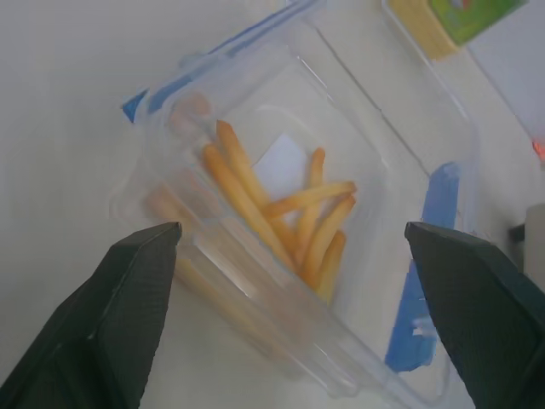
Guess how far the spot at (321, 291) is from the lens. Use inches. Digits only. 6
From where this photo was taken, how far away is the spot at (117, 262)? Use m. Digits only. 0.07
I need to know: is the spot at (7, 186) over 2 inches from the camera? Yes.
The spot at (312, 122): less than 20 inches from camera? Yes.
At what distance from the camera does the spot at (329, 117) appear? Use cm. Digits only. 22
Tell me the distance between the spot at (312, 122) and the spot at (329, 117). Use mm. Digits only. 19
